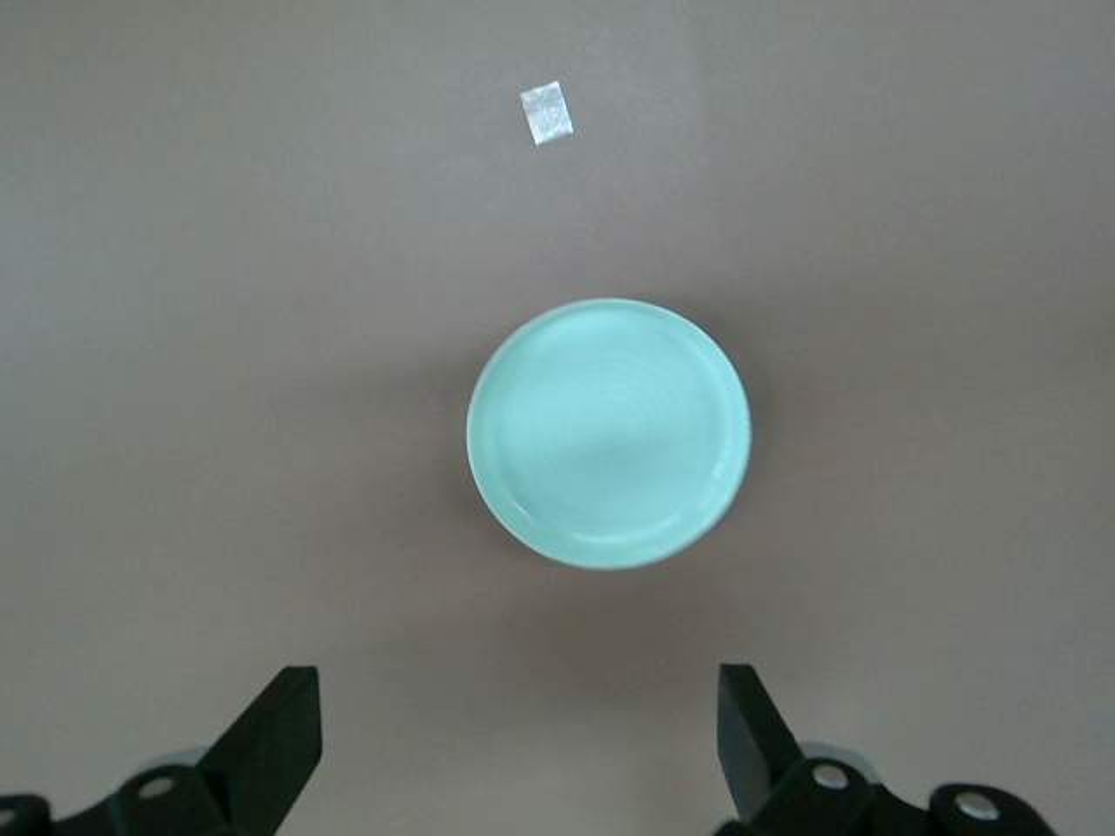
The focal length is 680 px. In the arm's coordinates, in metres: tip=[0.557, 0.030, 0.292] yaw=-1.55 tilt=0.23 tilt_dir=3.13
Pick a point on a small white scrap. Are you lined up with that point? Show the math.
Small white scrap: at (544, 103)
Going straight down, the gripper lands at: (548, 382)
Error right in the image ≈ 0.003 m
Error up in the image ≈ 0.168 m
Image right, in the arm's axes = (cos(yaw), sin(yaw)) = (cos(-1.55), sin(-1.55)) = (0.021, -1.000)
Image up, in the arm's axes = (-sin(yaw), cos(yaw)) = (1.000, 0.021)
Move = error right × image right + error up × image up = 0.003 × (0.021, -1.000) + 0.168 × (1.000, 0.021) = (0.168, 0.001) m
Target = tip + move = (0.557, 0.030) + (0.168, 0.001) = (0.725, 0.031) m
Distance to move = √(0.168² + 0.001²) = 0.168 m
Lined up (within 0.02 m)? 0.168 ≥ 0.02, so no
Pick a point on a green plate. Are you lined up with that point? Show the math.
Green plate: at (610, 418)
Going straight down, the gripper lands at: (548, 382)
Error right in the image ≈ 0.040 m
Error up in the image ≈ -0.026 m
Image right, in the arm's axes = (cos(yaw), sin(yaw)) = (cos(-1.55), sin(-1.55)) = (0.021, -1.000)
Image up, in the arm's axes = (-sin(yaw), cos(yaw)) = (1.000, 0.021)
Move = error right × image right + error up × image up = 0.040 × (0.021, -1.000) + (-0.026) × (1.000, 0.021) = (-0.025, -0.041) m
Target = tip + move = (0.557, 0.030) + (-0.025, -0.041) = (0.532, -0.011) m
Distance to move = √((-0.025)² + (-0.041)²) = 0.048 m
Lined up (within 0.02 m)? 0.048 ≥ 0.02, so no
